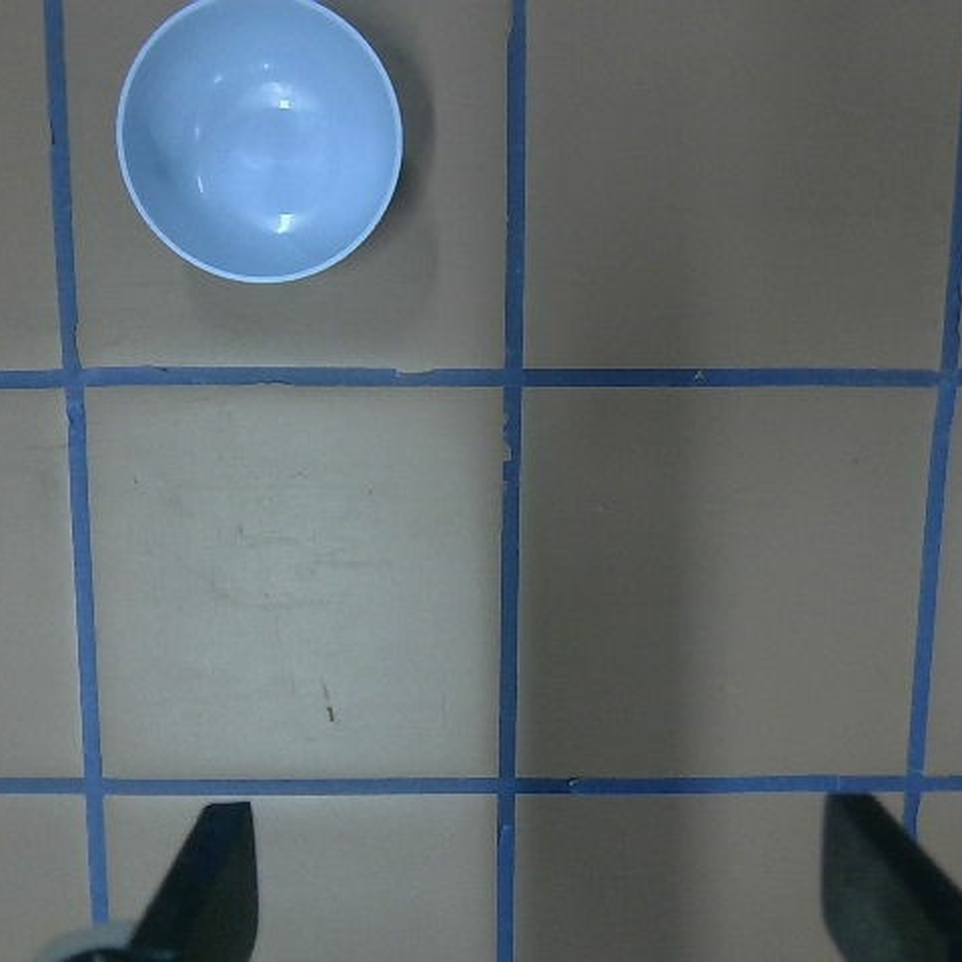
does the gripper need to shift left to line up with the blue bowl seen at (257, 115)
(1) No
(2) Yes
(2) Yes

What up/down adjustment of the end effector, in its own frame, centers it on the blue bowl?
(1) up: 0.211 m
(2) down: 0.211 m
(1) up: 0.211 m

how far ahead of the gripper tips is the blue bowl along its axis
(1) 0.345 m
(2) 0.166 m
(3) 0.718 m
(1) 0.345 m

